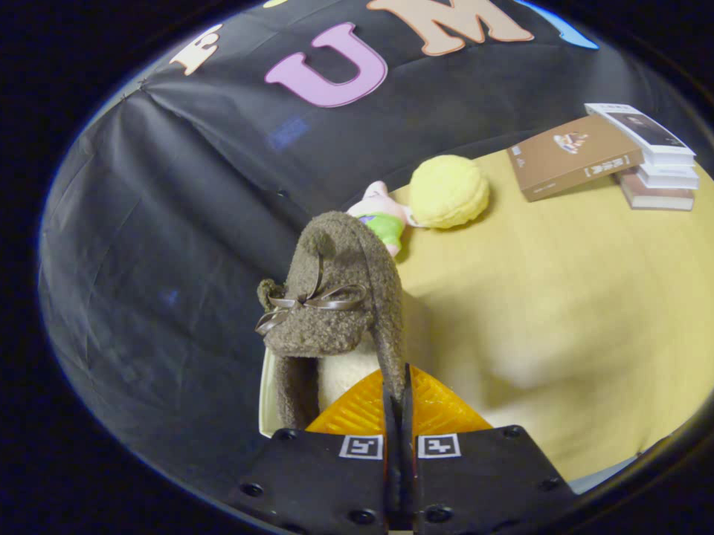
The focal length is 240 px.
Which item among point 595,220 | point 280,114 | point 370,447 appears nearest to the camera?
point 370,447

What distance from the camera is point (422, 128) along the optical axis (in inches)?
22.02

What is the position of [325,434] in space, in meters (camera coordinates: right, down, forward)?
(-0.015, 0.068, 0.069)

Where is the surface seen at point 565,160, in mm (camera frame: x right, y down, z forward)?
(341, -223, 262)

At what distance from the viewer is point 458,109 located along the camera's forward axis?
476 mm

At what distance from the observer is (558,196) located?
0.306 m

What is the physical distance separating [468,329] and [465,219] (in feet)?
0.719

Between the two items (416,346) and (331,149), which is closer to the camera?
(416,346)

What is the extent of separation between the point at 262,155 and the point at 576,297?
90.1 centimetres

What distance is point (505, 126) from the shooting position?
18.53 inches

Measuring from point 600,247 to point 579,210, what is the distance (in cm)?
8.9

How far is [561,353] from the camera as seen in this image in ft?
0.694

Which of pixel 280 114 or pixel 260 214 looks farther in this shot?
pixel 260 214

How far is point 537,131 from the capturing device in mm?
436

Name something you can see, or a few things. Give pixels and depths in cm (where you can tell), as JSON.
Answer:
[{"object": "wooden table", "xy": [587, 296], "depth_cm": 21.7}, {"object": "brown fleece shoe", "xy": [335, 304]}, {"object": "yellow plush ball", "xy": [449, 190], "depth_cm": 37.4}]

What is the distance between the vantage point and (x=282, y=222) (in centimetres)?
83.6

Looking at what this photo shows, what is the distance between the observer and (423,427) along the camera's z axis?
75 millimetres

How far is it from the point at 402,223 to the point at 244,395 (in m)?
0.758
